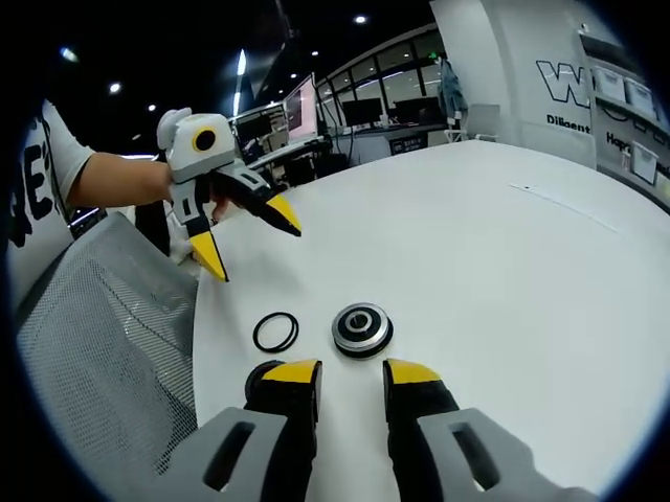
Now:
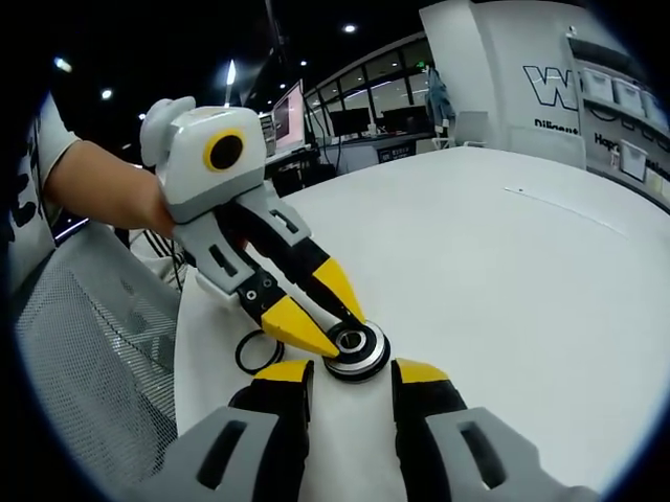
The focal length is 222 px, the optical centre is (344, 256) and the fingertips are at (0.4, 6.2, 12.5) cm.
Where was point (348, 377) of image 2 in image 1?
[354, 354]
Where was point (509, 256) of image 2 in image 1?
[510, 253]
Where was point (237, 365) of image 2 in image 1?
[254, 345]
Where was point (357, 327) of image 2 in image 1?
[364, 310]
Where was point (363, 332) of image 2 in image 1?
[370, 314]
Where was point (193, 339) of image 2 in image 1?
[211, 323]
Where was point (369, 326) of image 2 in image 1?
[374, 310]
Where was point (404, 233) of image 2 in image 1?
[411, 227]
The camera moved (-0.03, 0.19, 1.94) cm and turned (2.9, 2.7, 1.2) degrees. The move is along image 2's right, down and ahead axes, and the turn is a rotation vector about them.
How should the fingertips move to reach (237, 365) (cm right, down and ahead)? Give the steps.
Match in image 1: (254, 345)
Lens distortion: too large to triangulate
Depth ~ 15.1 cm
Right of the camera ~ -8.9 cm
Down from the camera ~ 9.0 cm
Offset = (right, down, depth) - fingertips = (-8.9, 9.0, 15.1) - (0.4, 6.2, 12.5) = (-9.3, 2.8, 2.6) cm
Would the fingertips close on that exact spot? no
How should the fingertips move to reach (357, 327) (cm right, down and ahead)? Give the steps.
Match in image 1: (364, 310)
Lens distortion: small
Without the rotation = (364, 310) rotated by (-2.9, -2.7, -1.2) degrees = (355, 322)
Shift in y = 322 - 327 = -5 px, too small to triangulate
Depth ~ 13.8 cm
Right of the camera ~ 0.8 cm
Down from the camera ~ 4.6 cm
Offset = (right, down, depth) - fingertips = (0.8, 4.6, 13.8) - (0.4, 6.2, 12.5) = (0.4, -1.6, 1.3) cm
Would the fingertips close on that exact spot? maybe
